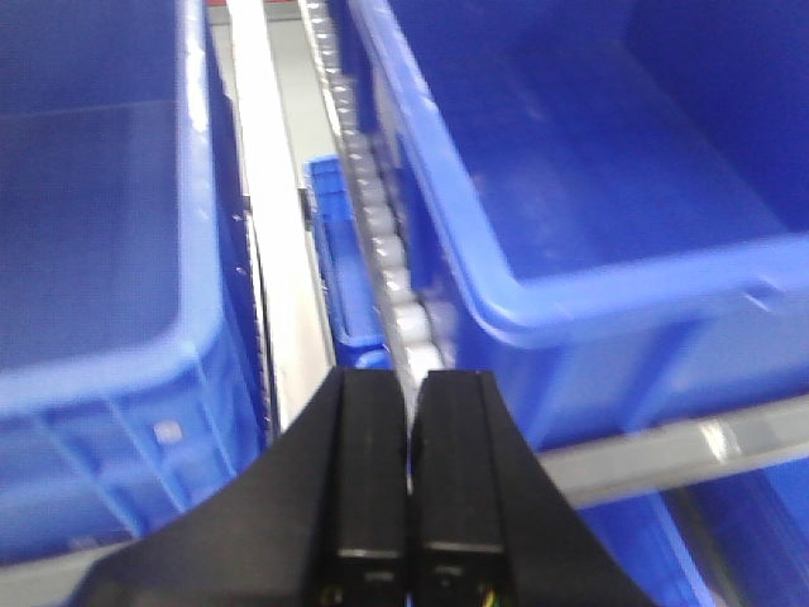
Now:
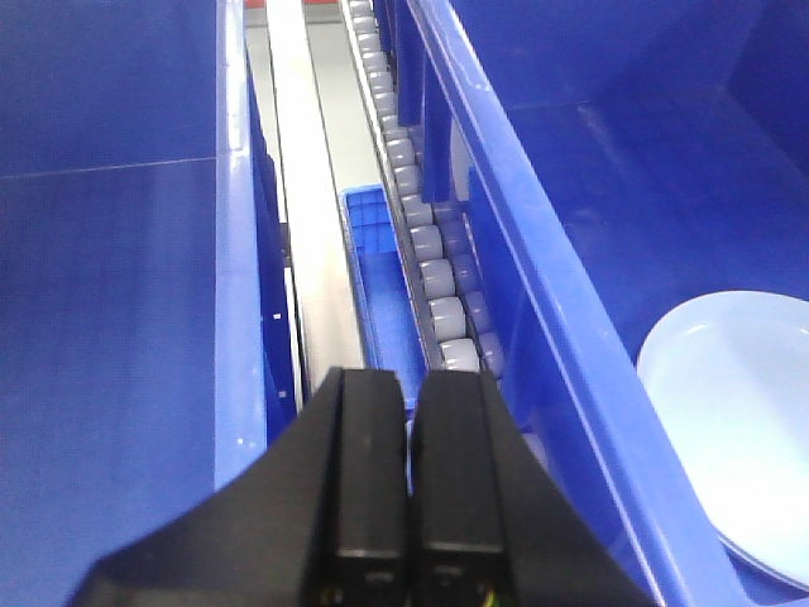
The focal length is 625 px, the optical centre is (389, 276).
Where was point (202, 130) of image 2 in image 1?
[172, 75]
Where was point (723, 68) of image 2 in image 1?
[618, 24]
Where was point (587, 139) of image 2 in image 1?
[502, 84]
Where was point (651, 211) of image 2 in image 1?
[551, 139]
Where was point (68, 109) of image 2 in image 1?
[57, 55]
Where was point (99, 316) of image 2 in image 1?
[88, 222]
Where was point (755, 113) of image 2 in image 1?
[643, 60]
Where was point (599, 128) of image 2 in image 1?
[514, 75]
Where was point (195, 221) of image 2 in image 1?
[167, 150]
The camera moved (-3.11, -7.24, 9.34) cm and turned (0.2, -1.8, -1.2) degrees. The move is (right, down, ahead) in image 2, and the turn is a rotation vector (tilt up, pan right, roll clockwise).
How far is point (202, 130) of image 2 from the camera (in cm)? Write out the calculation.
Match in image 1: (172, 75)
Lens distortion: small
With the camera's turn undone = (172, 75) rotated by (-0.2, 1.8, 1.2) degrees = (198, 75)
Parallax in y = 75 - 130 = -55 px
Pixels from centre = 75 - 276 = -201 px
Depth = (focal length * move down - pixels from centre * move ahead) / parallax = (625 * (-7.24) - (-201) * 9.34) / (-55) = (-4525 - (-1877.34)) / (-55) = -2647.66 / (-55) = 48.1 cm
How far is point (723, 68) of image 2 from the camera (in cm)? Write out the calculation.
Match in image 1: (618, 24)
Lens distortion: small
With the camera's turn undone = (618, 24) rotated by (-0.2, 1.8, 1.2) degrees = (645, 29)
Parallax in x = 645 - 723 = -78 px
Pixels from centre = 645 - 389 = 256 px
Depth = (focal length * move right - pixels from centre * move ahead) / parallax = (625 * (-3.11) - 256 * 9.34) / (-78) = (-1943.75 - 2391.04) / (-78) = -4334.79 / (-78) = 55.6 cm
